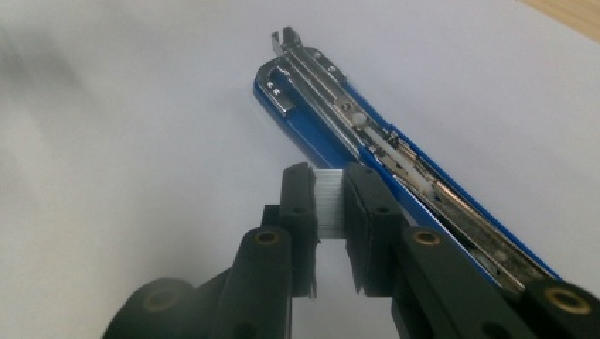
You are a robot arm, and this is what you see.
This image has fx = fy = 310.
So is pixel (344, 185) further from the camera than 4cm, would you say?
yes
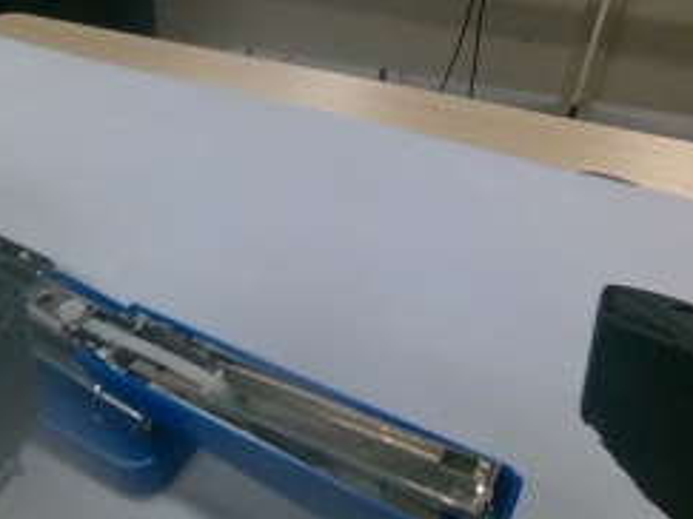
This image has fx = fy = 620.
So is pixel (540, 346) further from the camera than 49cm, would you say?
no
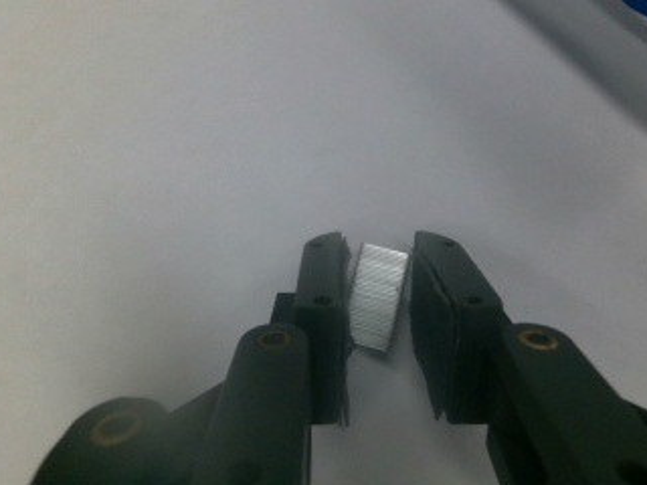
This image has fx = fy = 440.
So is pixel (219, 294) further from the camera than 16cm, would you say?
no
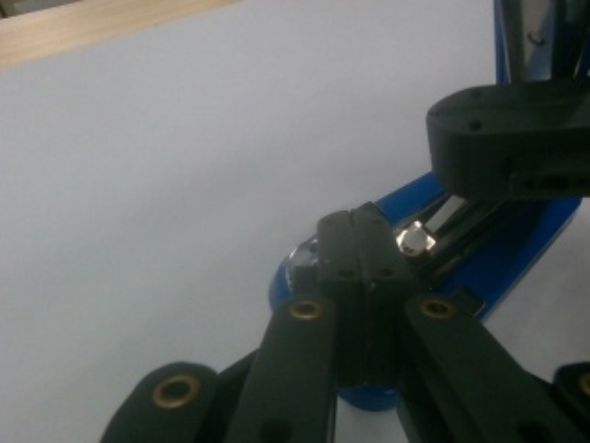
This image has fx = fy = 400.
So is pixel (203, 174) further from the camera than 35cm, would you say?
no
